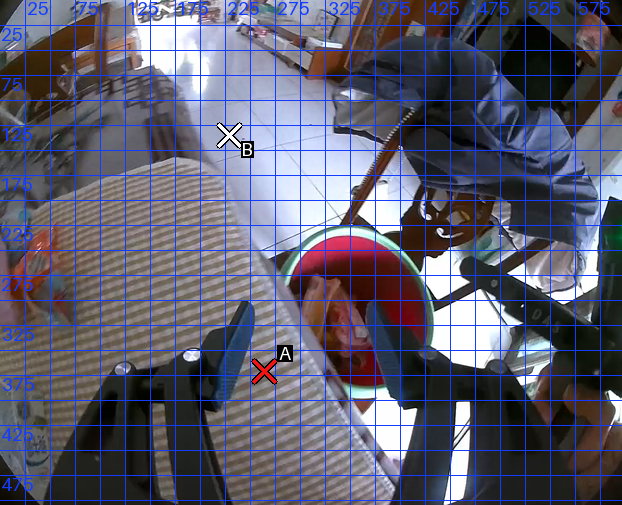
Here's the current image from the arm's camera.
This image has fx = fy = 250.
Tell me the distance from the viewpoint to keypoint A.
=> 193 millimeters
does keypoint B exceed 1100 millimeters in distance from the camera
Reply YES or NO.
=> YES
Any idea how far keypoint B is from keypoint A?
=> 1517 millimeters
